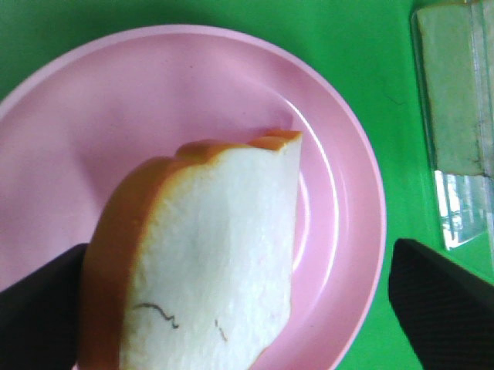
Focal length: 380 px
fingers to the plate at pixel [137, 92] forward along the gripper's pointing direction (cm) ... 7.4
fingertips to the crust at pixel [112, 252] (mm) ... 43
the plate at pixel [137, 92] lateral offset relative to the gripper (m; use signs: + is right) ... -0.048
